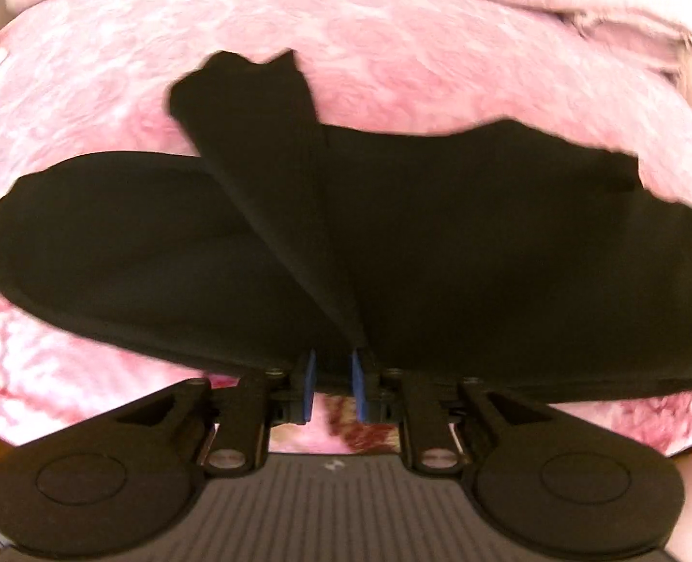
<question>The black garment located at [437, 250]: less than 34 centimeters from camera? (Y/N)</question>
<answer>Y</answer>
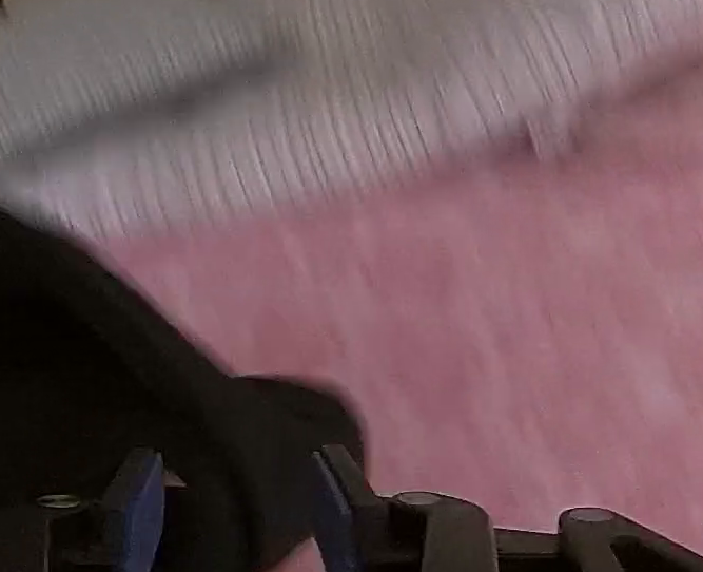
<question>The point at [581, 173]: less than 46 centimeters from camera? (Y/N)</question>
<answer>N</answer>
